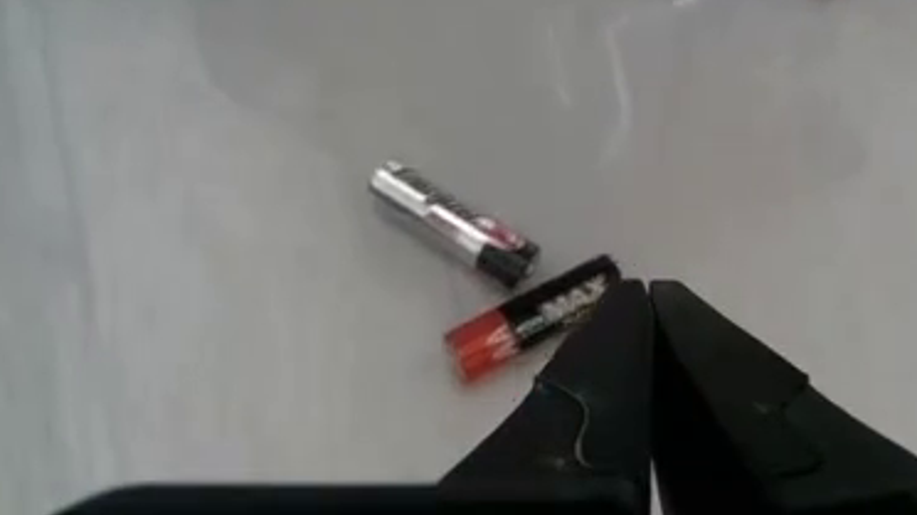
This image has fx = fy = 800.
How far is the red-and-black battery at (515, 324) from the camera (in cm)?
21.0
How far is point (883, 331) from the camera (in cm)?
22.7
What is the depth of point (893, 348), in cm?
22.5
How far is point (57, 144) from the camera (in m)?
0.223
